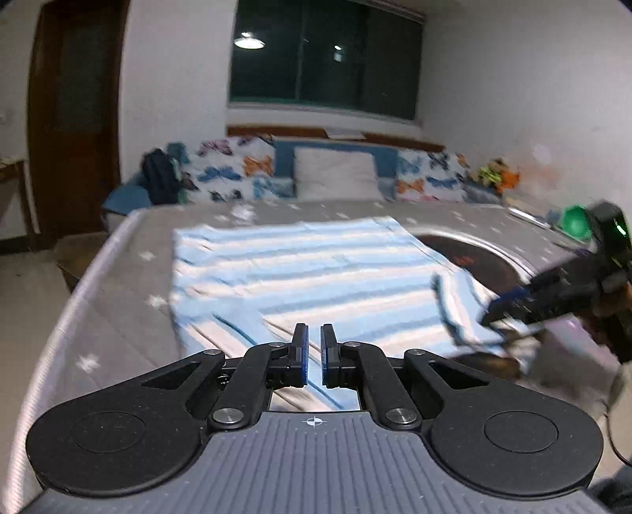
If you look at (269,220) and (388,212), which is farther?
(388,212)

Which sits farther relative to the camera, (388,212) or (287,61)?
(287,61)

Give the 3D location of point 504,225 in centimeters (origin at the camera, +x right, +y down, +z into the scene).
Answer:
(53.7, -10.3, 70.8)

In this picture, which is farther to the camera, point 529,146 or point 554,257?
point 529,146

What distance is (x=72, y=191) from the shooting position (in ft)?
5.451

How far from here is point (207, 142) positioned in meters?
1.605

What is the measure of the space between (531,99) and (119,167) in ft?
9.374

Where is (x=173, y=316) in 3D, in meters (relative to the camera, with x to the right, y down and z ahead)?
(-0.134, 0.051, 0.253)

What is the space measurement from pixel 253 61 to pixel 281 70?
0.863 feet

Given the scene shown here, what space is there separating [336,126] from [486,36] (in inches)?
62.63

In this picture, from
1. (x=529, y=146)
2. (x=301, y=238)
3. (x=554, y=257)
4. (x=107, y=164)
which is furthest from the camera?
(x=107, y=164)

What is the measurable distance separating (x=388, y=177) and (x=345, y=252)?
179.5cm

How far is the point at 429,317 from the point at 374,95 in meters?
2.780

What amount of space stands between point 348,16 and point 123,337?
117.25 inches

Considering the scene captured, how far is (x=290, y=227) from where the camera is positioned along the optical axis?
19.64 inches

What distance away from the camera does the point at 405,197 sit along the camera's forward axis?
1991 millimetres

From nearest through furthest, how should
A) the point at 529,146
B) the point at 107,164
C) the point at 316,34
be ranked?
the point at 529,146, the point at 107,164, the point at 316,34

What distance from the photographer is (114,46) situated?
1.312m

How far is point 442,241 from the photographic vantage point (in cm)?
53.5

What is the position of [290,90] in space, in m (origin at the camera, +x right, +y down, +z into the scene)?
(-0.218, -1.512, 2.288)

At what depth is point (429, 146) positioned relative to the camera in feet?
7.805

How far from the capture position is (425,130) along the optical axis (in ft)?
8.335

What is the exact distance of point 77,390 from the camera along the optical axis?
0.514 feet
